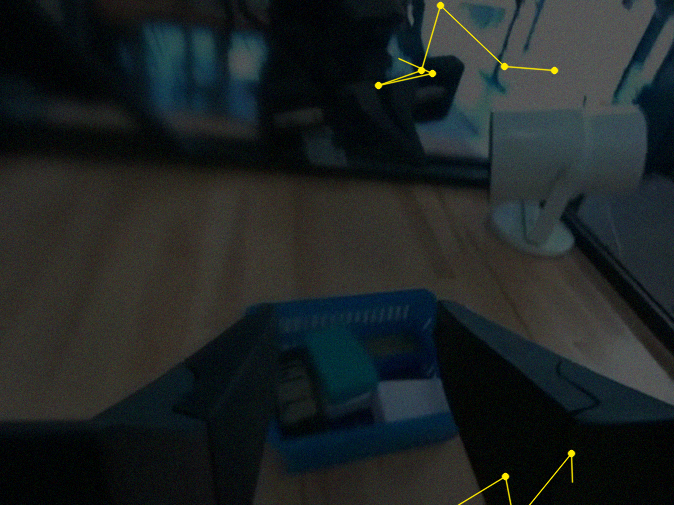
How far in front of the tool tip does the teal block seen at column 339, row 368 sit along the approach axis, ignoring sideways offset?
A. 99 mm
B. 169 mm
B
